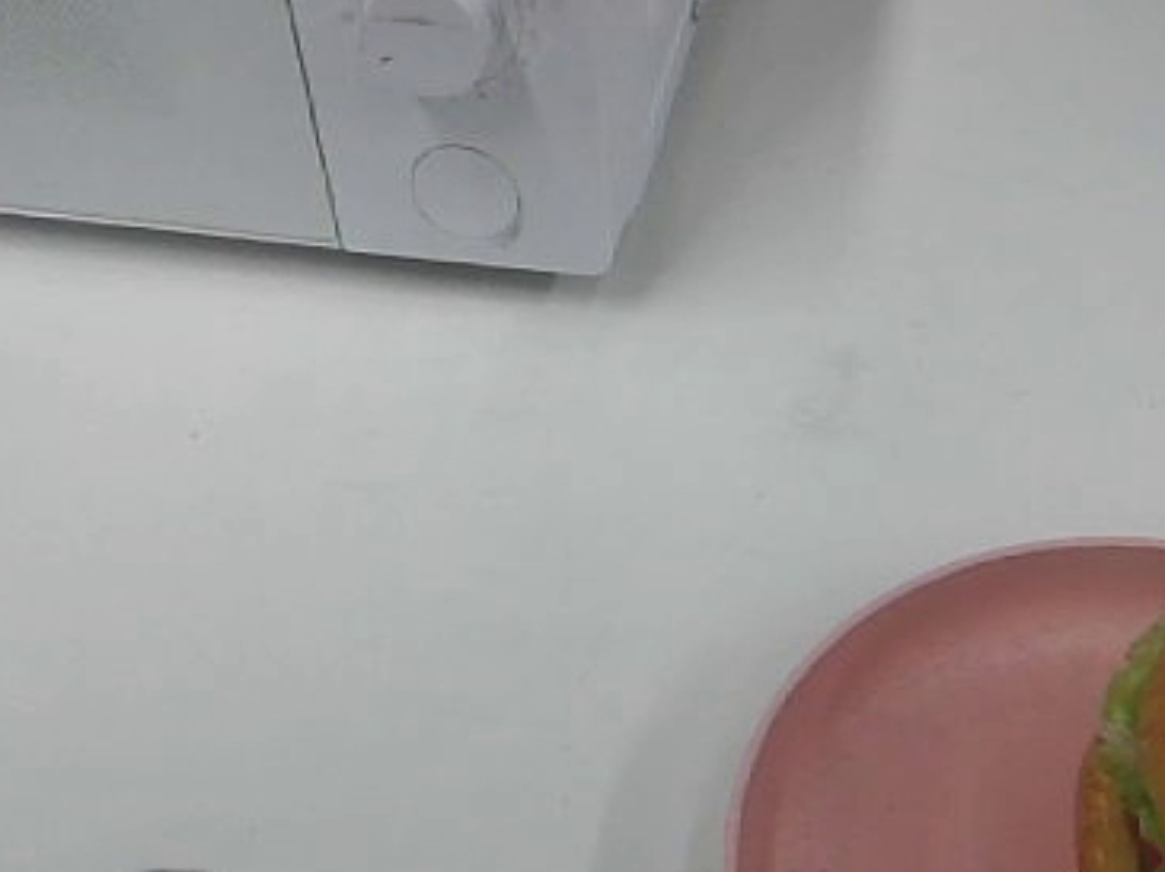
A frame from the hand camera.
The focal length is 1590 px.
| camera depth of the round button at x=464, y=190 | 49.9cm. |
| the round button at x=464, y=190 grip opening | 3.4cm. |
